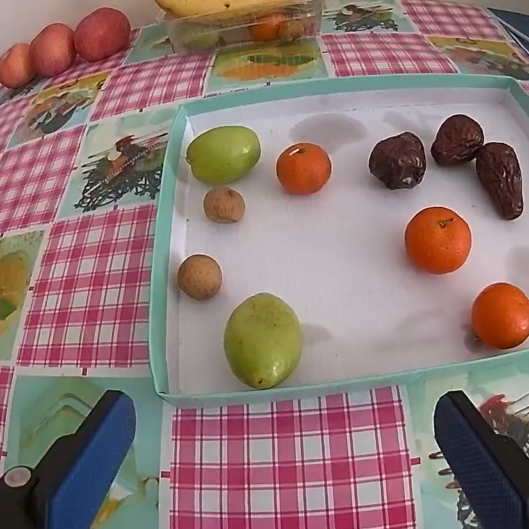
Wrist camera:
Is the rounder green fruit at (221,154) the wrong answer to 'which is more to the right in this image, the rounder green fruit at (221,154) or the orange at (438,237)?'
Answer: Yes.
If crop_x is updated from the orange at (438,237)'s center x to the rounder green fruit at (221,154)'s center x, does the crop move toward the left or right?
Answer: Left.
